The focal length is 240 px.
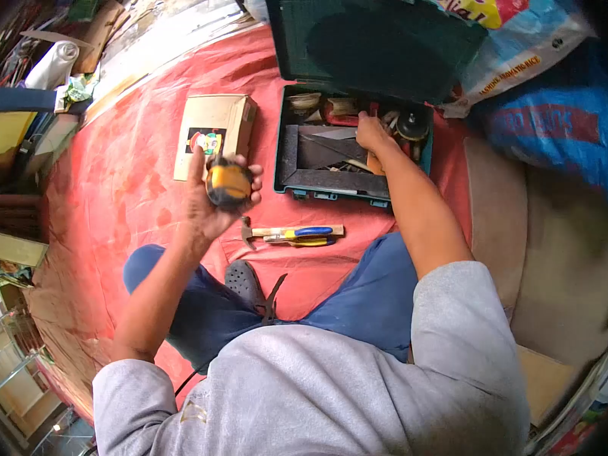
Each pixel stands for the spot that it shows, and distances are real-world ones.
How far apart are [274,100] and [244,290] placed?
23.03 inches

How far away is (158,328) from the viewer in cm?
29.5

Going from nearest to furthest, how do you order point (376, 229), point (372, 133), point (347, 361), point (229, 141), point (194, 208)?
point (347, 361), point (194, 208), point (372, 133), point (229, 141), point (376, 229)

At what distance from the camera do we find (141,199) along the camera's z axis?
714 mm

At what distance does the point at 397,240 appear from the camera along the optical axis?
39.4 cm

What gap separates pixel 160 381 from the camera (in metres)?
0.22

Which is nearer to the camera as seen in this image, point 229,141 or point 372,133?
point 372,133

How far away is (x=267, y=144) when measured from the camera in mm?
643

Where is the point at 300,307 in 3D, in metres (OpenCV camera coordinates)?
(-0.010, 0.261, 0.740)

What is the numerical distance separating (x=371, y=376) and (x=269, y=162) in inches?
23.21

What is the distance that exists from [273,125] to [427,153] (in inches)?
17.42

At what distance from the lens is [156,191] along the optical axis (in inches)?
27.93

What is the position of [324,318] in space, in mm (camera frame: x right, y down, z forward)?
(42, 178, 440)

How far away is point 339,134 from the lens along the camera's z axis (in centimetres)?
58.5

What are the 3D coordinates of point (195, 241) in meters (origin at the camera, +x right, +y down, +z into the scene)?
(-0.167, 0.021, 0.334)

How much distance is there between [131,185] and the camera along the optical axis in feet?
2.31

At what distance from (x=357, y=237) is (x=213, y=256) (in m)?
0.47

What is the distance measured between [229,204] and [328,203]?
35.2 centimetres

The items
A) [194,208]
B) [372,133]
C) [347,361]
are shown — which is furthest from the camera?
[372,133]

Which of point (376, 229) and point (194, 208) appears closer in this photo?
point (194, 208)

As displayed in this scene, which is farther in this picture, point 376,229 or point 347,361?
point 376,229

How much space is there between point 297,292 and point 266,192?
327 millimetres

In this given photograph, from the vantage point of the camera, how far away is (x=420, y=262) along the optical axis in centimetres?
27.3
